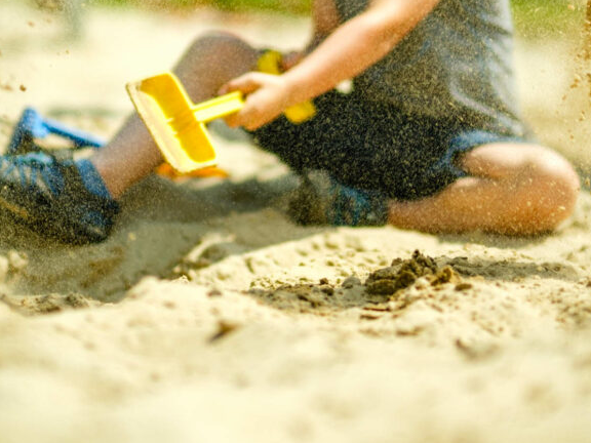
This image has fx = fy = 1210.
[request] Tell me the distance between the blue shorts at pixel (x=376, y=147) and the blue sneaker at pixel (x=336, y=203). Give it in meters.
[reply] Approximately 0.08 meters.
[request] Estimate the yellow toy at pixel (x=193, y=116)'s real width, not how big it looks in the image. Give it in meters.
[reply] Best guess: 0.10 meters.
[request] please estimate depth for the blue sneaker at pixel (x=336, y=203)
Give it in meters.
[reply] Close to 1.39 meters.
